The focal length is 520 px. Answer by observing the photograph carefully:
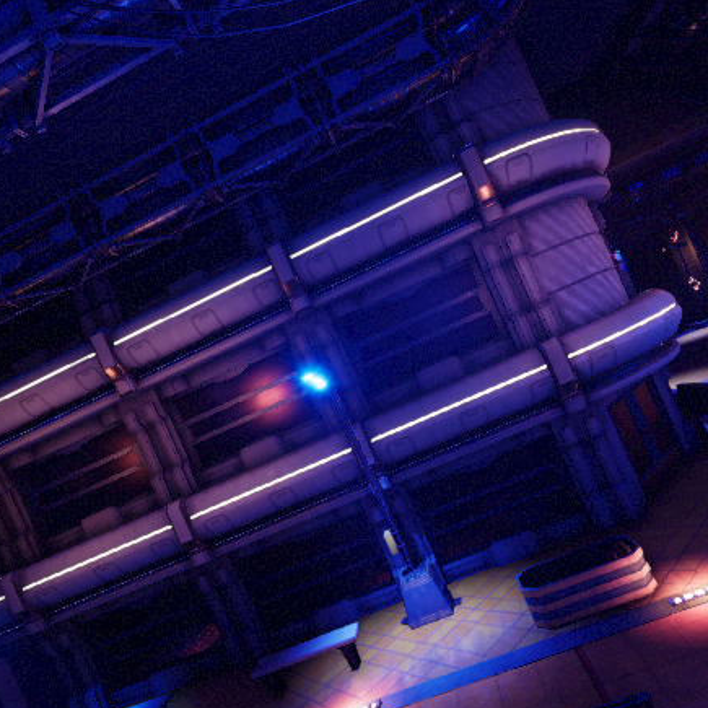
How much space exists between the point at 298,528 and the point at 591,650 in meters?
7.56

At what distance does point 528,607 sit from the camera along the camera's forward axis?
33.1 ft

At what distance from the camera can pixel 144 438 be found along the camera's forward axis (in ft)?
44.9

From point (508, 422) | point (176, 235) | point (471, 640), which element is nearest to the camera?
point (471, 640)

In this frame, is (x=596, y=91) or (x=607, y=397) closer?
(x=607, y=397)

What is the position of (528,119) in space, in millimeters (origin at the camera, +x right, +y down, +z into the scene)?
(4307, -5690, 13433)

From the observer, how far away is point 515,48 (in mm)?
14103

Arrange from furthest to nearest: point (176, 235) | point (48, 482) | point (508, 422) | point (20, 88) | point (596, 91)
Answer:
point (596, 91) → point (48, 482) → point (508, 422) → point (176, 235) → point (20, 88)

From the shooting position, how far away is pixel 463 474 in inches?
514

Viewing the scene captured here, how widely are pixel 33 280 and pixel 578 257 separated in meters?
12.2

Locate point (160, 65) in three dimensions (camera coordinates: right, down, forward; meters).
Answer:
(-3.73, -5.49, 10.66)

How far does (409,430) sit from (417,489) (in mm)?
2065

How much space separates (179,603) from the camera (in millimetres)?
13895

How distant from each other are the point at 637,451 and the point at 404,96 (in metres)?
10.1

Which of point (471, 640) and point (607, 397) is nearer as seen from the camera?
point (471, 640)

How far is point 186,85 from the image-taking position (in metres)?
11.5

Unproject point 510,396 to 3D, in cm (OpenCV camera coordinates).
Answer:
(354, 101, 1172)

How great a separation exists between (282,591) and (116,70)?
11981mm

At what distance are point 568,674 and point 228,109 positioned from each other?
1138 centimetres

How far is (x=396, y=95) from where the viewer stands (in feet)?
33.5

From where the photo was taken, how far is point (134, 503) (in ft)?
45.5

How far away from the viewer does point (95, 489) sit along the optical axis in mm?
14238

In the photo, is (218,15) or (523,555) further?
(523,555)
